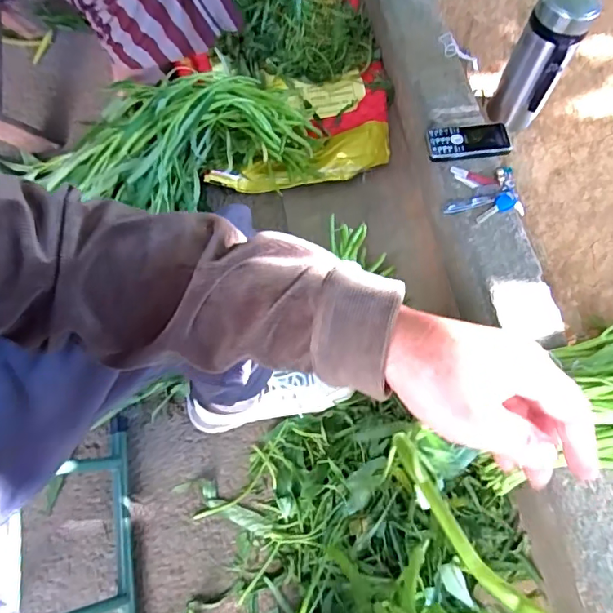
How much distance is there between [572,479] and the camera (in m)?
0.603

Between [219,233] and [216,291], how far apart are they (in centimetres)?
3.4

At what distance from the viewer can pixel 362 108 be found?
0.944m

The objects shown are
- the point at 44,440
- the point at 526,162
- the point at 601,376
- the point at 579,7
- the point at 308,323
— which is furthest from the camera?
the point at 526,162

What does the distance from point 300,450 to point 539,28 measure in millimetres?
703

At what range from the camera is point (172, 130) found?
0.809m

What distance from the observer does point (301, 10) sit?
0.981m

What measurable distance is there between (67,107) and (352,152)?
0.599m

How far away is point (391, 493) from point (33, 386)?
0.499 meters

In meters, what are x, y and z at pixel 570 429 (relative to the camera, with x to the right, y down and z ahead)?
(0.140, 0.065, 0.267)

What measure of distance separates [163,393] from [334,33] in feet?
2.510

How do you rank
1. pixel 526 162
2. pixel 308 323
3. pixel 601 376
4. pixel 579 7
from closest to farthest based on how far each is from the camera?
pixel 308 323, pixel 601 376, pixel 579 7, pixel 526 162

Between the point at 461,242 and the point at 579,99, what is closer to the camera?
the point at 461,242

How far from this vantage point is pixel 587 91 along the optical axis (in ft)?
2.936

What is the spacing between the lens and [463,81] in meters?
0.805

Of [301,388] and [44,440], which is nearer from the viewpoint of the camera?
[44,440]

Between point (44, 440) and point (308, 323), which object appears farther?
point (44, 440)

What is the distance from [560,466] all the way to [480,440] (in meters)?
0.423

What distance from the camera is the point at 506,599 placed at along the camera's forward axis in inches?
10.21

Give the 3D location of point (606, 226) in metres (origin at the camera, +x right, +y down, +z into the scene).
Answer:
(0.489, -0.131, 0.796)

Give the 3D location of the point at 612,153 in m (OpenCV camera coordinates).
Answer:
(0.534, -0.268, 0.842)

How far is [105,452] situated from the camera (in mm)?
788

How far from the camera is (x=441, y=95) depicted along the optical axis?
0.817 m
